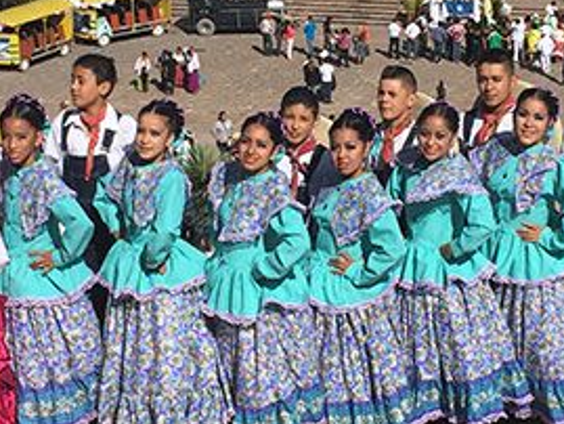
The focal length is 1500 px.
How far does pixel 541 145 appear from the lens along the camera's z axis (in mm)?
7357

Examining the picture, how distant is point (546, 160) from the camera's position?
24.0 feet

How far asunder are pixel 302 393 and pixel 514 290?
1.19m

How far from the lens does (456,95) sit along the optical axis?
27.4 m

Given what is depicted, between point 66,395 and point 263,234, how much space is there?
1256 mm

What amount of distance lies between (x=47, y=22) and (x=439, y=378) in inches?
929

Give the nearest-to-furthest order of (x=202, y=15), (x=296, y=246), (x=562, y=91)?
1. (x=296, y=246)
2. (x=562, y=91)
3. (x=202, y=15)

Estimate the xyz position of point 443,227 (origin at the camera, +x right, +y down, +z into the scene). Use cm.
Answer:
(79, 8, 733)

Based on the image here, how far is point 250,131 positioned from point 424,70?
73.1 feet

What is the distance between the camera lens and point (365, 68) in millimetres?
29414

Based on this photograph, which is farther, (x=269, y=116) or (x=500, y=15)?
(x=500, y=15)

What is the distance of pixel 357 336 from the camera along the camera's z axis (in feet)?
24.0

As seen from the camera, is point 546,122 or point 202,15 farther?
point 202,15

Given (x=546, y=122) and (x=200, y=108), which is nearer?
(x=546, y=122)

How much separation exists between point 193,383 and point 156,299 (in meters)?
0.46

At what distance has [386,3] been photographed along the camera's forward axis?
110 ft

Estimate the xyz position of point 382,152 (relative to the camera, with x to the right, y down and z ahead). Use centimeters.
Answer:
(52, -31, 774)

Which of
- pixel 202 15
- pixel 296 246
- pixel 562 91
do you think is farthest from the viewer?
pixel 202 15

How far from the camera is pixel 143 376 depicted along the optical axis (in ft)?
23.8

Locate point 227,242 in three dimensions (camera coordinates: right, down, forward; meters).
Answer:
(-0.26, 0.14, 7.18)

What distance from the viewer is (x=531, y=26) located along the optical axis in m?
28.9

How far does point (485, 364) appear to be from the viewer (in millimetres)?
7449

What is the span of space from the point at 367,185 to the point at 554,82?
2082cm
